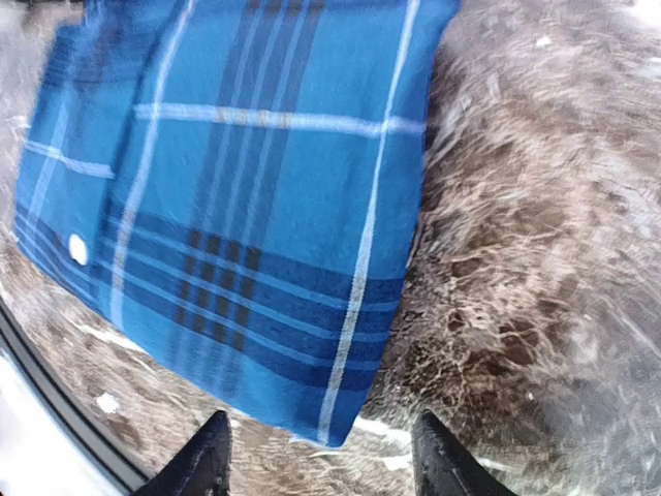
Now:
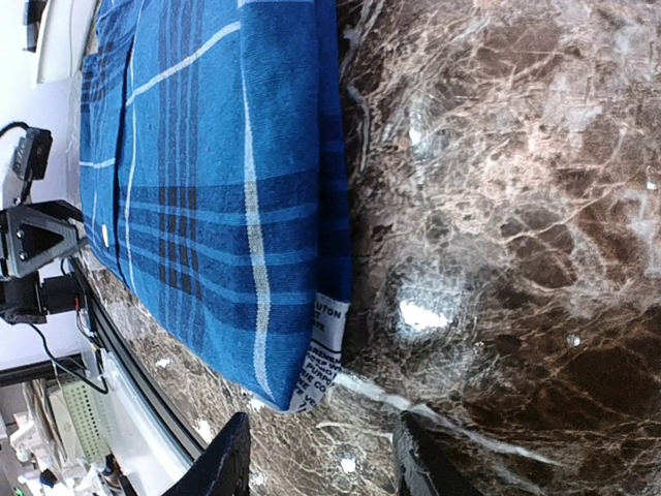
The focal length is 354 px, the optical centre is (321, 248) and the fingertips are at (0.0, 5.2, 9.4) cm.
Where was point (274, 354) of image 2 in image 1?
[342, 406]
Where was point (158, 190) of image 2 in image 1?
[187, 230]
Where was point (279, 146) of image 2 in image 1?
[392, 257]
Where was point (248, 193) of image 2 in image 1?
[355, 286]
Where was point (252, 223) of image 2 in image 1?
[352, 309]
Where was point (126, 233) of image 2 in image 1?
[117, 256]
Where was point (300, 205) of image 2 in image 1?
[392, 301]
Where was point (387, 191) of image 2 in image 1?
[424, 289]
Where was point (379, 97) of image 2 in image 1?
[434, 218]
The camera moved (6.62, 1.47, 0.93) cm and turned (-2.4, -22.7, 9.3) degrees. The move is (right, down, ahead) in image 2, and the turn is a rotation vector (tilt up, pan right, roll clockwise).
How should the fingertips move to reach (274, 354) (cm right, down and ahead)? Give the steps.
Same point in image 1: (342, 406)
Lens distortion: small
Corrected for the turn = (342, 406) rotated by (2.4, 22.7, -9.3) degrees = (520, 389)
Shift in x = 520 - 274 = 246 px
Pixels from centre = 520 - 321 = 199 px
Depth = (focal length × move right - pixels from centre × move ahead) / shift = (354 × 6.62 - 199 × 0.93) / 246 = (2343.48 - 185.07) / 246 = 2158.41 / 246 = 8.8 cm
Right of the camera = (x - centre x) × depth / focal length = (274 - 321) × 8.8 / 354 = -1.2 cm
Down from the camera = (y - centre y) × depth / focal length = (354 - 248) × 8.8 / 354 = 2.6 cm
Offset = (right, down, depth) - fingertips = (-1.2, 2.6, 8.8) - (0.0, 5.2, 9.4) = (-1.2, -2.6, -0.6) cm
Between the fingers? no
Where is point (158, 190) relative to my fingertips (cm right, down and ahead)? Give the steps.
Same point in image 1: (187, 230)
Lens distortion: large, but it has little effect on this depth
Corrected for the turn = (187, 230) rotated by (2.4, 22.7, -9.3) degrees = (330, 226)
Shift in x = 330 - 158 = 172 px
Pixels from centre = 330 - 321 = 9 px
Depth = (focal length × move right - pixels from centre × move ahead) / shift = (354 × 6.62 - 9 × 0.93) / 172 = (2343.48 - 8.37) / 172 = 2335.11 / 172 = 13.6 cm
Right of the camera ≈ -6.7 cm
Down from the camera ≈ -2.4 cm
Offset = (right, down, depth) - fingertips = (-6.7, -2.4, 13.6) - (0.0, 5.2, 9.4) = (-6.7, -7.6, 4.2) cm
Between the fingers? no
